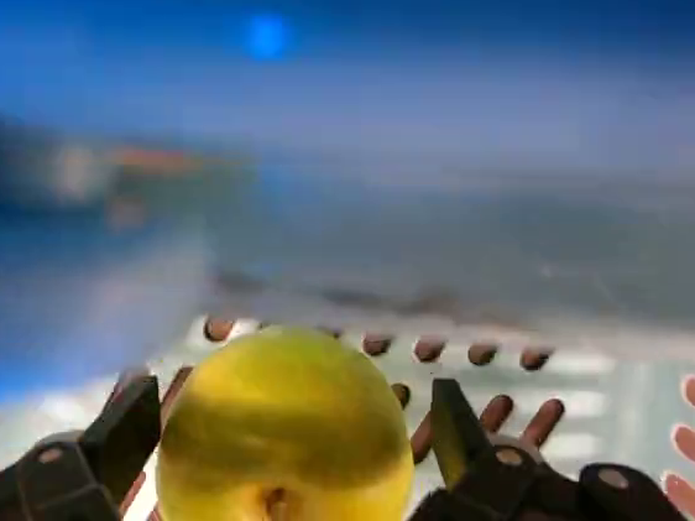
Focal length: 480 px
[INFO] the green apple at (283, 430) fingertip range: 3.1 cm
